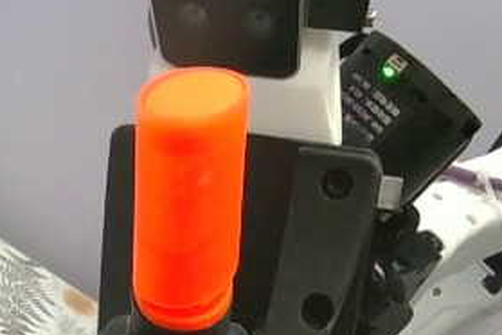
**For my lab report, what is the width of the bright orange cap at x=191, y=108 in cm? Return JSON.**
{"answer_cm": 1.5}

